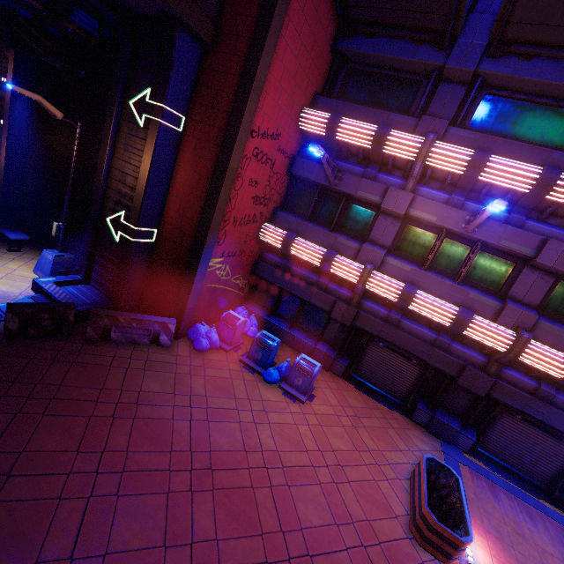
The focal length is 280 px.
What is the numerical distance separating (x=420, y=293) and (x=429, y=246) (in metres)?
2.05

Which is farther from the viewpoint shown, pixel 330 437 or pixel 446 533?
pixel 330 437

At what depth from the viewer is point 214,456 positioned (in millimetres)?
6543

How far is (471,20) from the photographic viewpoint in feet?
28.7

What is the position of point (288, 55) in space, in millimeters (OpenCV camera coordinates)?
(207, -7116, 8844)

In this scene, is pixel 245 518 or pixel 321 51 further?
pixel 321 51

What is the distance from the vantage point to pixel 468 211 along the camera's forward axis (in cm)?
965

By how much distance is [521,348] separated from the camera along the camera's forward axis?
28.5 ft

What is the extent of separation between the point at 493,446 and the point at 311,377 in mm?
7314

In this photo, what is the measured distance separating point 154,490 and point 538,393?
11.5m

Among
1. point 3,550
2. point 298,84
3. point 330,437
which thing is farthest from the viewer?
point 298,84

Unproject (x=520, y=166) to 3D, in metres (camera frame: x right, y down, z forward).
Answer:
(7.02, -3.41, 8.30)

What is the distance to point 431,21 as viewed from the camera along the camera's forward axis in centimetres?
885

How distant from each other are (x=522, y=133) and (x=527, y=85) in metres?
1.33

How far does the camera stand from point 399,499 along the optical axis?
24.0 ft

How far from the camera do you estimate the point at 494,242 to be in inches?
362

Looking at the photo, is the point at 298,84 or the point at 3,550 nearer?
the point at 3,550

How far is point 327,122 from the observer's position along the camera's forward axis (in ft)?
34.2

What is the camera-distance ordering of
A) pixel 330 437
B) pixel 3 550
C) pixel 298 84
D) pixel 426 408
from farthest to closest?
pixel 426 408
pixel 298 84
pixel 330 437
pixel 3 550

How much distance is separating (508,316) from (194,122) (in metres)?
12.0

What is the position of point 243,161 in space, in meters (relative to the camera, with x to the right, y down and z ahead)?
(-1.26, -3.95, 9.25)

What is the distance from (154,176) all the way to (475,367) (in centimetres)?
1264

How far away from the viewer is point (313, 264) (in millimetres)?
11602
